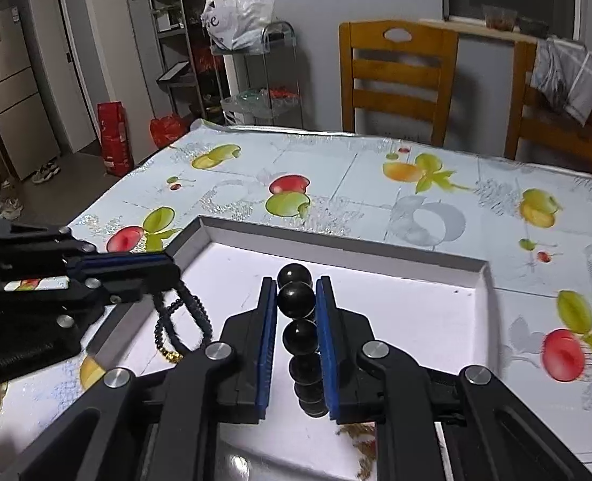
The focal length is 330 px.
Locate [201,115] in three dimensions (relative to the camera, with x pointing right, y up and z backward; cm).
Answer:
(-77.3, 100.3, -246.8)

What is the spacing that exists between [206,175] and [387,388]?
0.460 m

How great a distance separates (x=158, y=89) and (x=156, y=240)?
2.417 metres

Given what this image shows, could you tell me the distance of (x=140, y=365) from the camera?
0.248 metres

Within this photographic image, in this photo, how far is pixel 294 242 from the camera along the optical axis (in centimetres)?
31.5

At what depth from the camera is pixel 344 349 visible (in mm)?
86

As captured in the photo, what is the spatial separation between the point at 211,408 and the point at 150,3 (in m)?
2.742

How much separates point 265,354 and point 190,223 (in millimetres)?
276

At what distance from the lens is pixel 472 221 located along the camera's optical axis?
343 mm

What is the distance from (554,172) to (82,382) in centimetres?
65.4

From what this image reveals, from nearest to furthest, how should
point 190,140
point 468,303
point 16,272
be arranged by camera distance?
1. point 16,272
2. point 468,303
3. point 190,140

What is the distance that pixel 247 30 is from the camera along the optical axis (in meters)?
0.968

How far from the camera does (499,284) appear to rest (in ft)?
0.898

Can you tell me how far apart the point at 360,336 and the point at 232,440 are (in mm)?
171

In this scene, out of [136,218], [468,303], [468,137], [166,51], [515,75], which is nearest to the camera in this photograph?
[468,303]

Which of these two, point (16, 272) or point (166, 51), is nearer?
point (16, 272)

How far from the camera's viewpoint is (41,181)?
7.545ft

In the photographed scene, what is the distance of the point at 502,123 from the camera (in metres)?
0.986

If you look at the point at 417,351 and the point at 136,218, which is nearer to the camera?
the point at 417,351

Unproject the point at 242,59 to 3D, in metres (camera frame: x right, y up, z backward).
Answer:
(-0.242, 0.812, -1.312)

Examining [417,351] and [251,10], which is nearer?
[417,351]

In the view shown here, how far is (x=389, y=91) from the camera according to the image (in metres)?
1.066

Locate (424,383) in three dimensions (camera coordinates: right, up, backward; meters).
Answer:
(0.031, -0.035, -0.070)
